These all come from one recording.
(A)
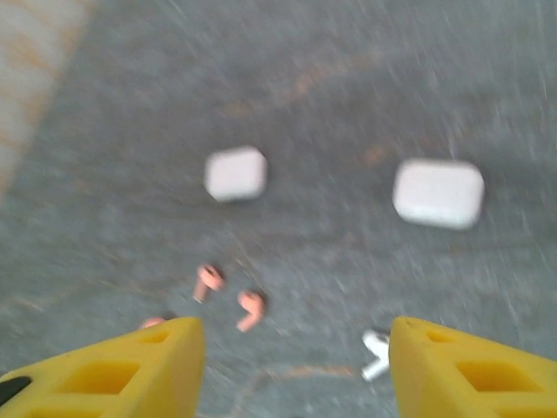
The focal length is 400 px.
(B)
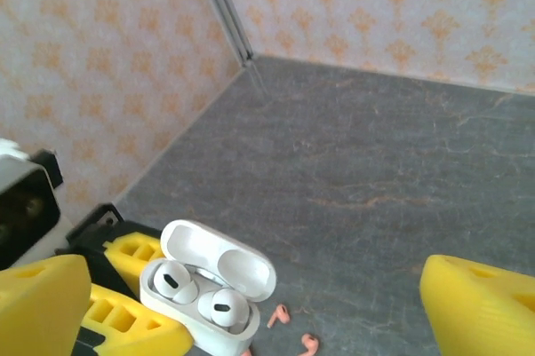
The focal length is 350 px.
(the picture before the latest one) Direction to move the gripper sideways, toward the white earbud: right.
